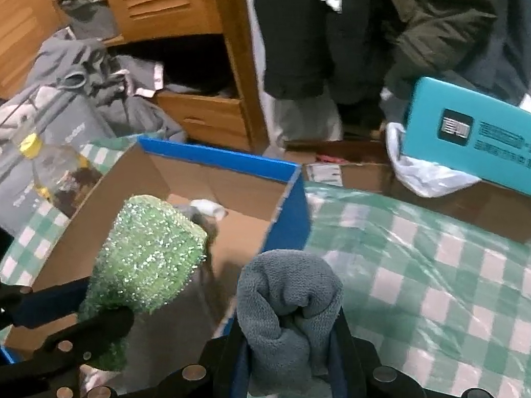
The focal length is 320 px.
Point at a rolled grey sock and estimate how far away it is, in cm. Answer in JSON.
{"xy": [285, 309], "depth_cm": 10.4}
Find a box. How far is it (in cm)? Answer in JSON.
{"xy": [221, 192], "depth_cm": 36.4}
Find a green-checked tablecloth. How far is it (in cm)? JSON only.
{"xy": [482, 294], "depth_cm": 29.8}
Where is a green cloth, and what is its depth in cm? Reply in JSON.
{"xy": [150, 253], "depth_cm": 14.8}
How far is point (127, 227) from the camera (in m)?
0.158
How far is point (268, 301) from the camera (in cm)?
10.3
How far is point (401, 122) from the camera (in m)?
0.531
